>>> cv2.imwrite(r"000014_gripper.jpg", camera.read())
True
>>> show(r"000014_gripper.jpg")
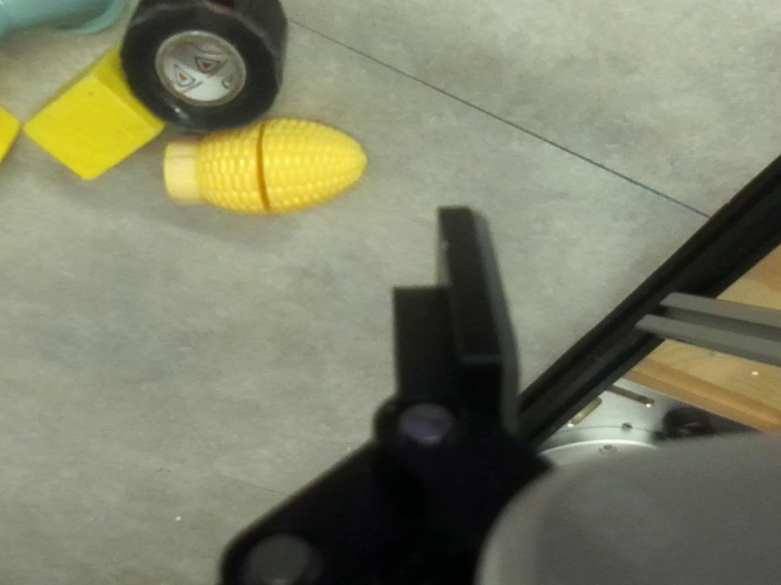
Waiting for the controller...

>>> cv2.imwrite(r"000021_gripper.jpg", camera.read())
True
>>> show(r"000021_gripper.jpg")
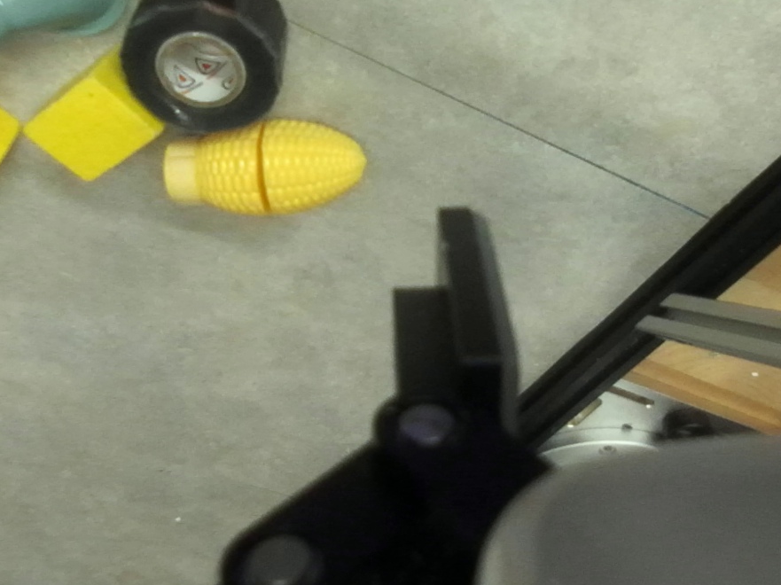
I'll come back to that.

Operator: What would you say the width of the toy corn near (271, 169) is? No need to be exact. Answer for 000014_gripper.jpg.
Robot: 37 millimetres.
